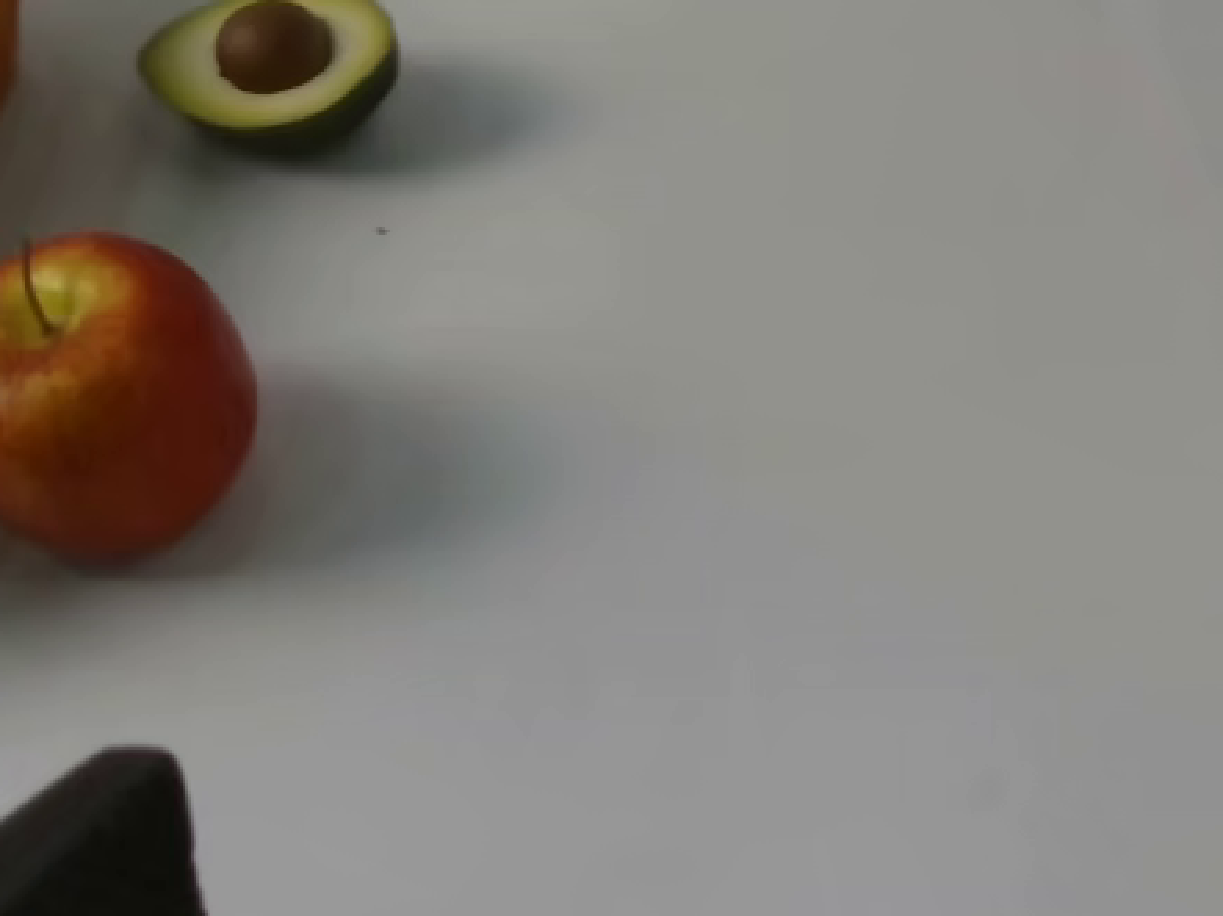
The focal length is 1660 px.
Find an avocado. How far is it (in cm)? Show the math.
Position in the image: (275, 62)
Opposite edges: (187, 116), (390, 14)
Size in pixels = √((390 - 187)² + (116 - 14)²) = 227 px
Physical size ≈ 7.3 cm
Distance from the camera = focal length × physical size / size in pixels = 1660 × 7.3 / 227 = 53.4 cm
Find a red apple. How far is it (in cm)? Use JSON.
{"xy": [87, 394], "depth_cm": 40.9}
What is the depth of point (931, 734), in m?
0.41
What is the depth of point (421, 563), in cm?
45.3
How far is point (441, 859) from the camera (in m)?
0.40
